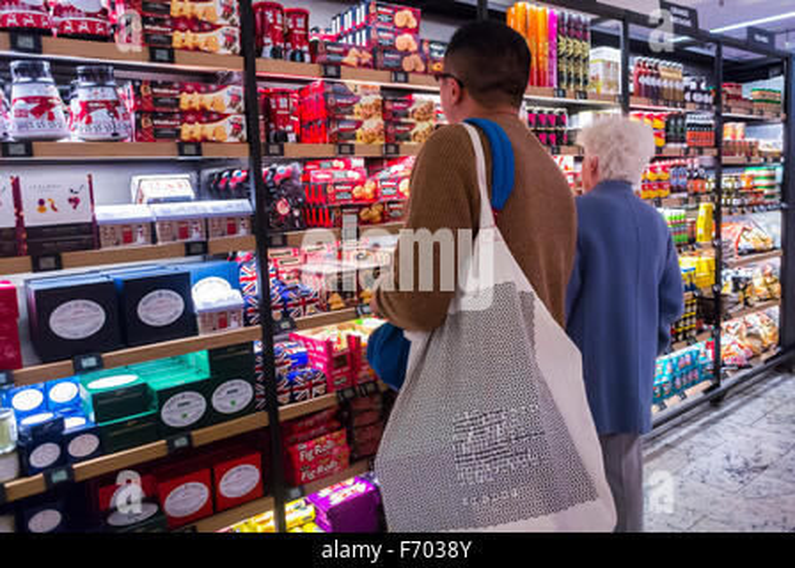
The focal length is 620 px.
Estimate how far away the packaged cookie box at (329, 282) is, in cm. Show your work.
Opposite edges: (301, 283), (357, 283)
Actual size ≈ 25.7 cm
Apparent size = 357 − 301 = 56 px
Distance = focal length × actual size ÷ apparent size = 620 × 25.7 ÷ 56 = 284.5 cm
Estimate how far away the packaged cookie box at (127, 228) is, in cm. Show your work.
Opposite edges: (95, 221), (152, 221)
Actual size ≈ 20.9 cm
Apparent size = 152 − 95 = 57 px
Distance = focal length × actual size ÷ apparent size = 620 × 20.9 ÷ 57 = 227.3 cm
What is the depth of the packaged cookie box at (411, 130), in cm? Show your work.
Opposite edges: (385, 130), (436, 127)
Actual size ≈ 25.4 cm
Apparent size = √((436 − 385)² + (130 − 127)²) = 51 px
Distance = focal length × actual size ÷ apparent size = 620 × 25.4 ÷ 51 = 308.8 cm
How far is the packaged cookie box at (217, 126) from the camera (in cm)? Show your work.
Opposite edges: (180, 127), (245, 129)
Actual size ≈ 25.7 cm
Apparent size = √((245 − 180)² + (129 − 127)²) = 65 px
Distance = focal length × actual size ÷ apparent size = 620 × 25.7 ÷ 65 = 245.1 cm
